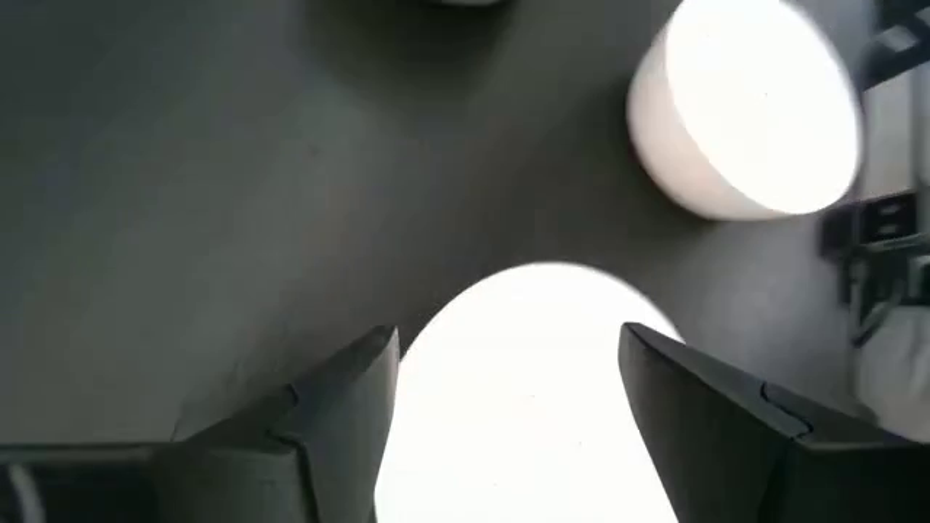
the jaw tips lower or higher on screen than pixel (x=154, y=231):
Lower
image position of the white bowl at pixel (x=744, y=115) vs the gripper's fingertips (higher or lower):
Higher
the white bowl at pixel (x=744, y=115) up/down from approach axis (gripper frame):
Up by 0.042m
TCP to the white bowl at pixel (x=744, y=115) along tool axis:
0.276m
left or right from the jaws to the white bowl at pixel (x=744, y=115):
Right
